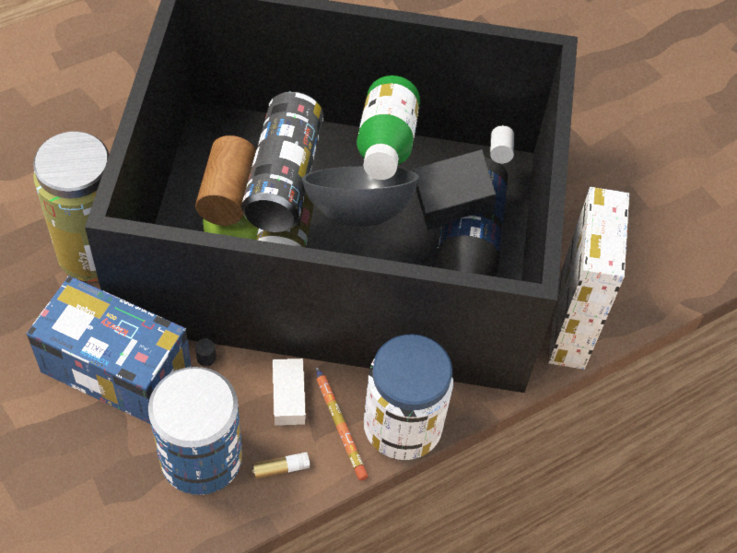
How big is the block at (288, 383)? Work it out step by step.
Real size ~ 6.1 cm
Edges: (287, 360), (290, 424)
Apparent size = sqrt((290 - 287)**2 + (424 - 360)**2) = 64 px
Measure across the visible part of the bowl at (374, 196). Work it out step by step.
Real size ~ 9.2 cm
Edges: (308, 196), (412, 196)
Apparent size = 412 - 308 = 104 px
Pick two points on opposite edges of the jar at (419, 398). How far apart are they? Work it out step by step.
Real size ~ 7.1 cm
Edges: (366, 391), (449, 402)
Apparent size = sqrt((449 - 366)**2 + (402 - 391)**2) = 84 px
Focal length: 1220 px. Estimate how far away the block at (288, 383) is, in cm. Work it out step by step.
Depth = focal length * real size / apparent size = 1220 * 6.1 / 64 = 116.3 cm
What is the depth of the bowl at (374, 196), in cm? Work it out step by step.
Depth = focal length * real size / apparent size = 1220 * 9.2 / 104 = 107.9 cm
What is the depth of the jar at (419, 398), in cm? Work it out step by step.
Depth = focal length * real size / apparent size = 1220 * 7.1 / 84 = 103.1 cm
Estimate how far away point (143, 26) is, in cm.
138.0
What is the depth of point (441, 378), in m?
1.03
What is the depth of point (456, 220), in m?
1.19
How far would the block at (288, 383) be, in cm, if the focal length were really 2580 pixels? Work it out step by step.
Depth = focal length * real size / apparent size = 2580 * 6.1 / 64 = 245.9 cm
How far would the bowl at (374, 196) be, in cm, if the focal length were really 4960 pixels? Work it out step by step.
Depth = focal length * real size / apparent size = 4960 * 9.2 / 104 = 438.8 cm
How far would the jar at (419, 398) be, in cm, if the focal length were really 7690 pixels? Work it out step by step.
Depth = focal length * real size / apparent size = 7690 * 7.1 / 84 = 650.0 cm
